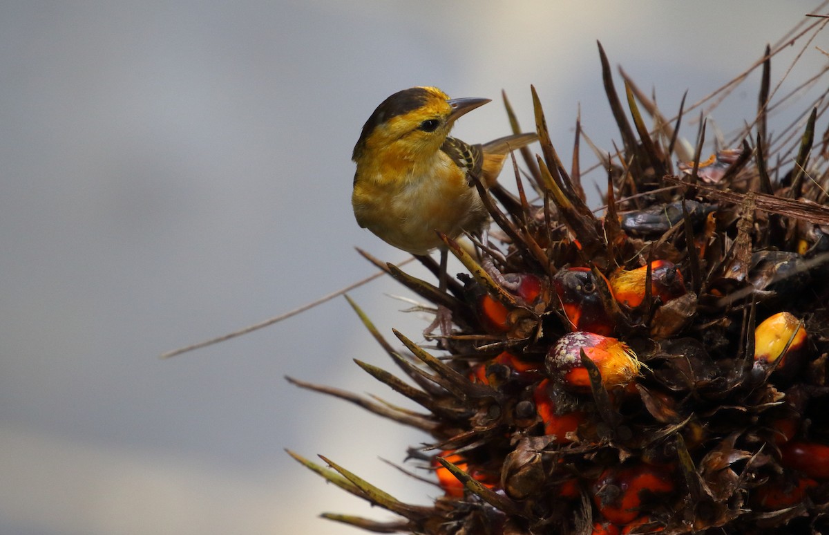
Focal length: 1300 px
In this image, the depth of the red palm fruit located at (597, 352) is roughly 0.38 m.
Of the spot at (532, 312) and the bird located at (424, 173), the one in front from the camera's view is the spot at (532, 312).
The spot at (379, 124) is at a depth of 0.49 m.
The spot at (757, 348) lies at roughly 0.38 m from the camera.
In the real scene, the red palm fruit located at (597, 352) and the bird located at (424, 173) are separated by 0.14 m, point to point.
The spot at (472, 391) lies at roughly 0.41 m from the camera.
